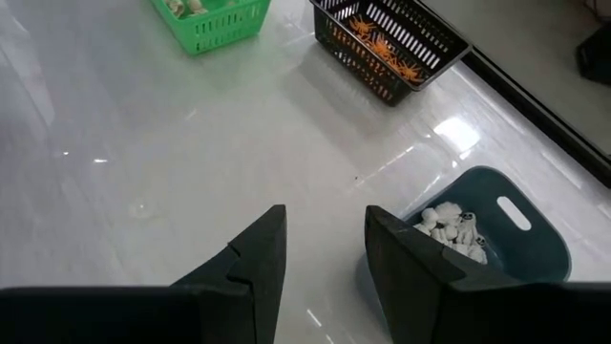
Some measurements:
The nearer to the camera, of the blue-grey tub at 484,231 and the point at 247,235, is the point at 247,235.
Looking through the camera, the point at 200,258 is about 249 mm away.
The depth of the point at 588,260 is 309 mm.
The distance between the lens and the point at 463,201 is 278 mm.
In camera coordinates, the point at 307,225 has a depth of 276 mm.
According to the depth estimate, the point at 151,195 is 263 mm from the camera.
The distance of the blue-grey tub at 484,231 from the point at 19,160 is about 407 mm.
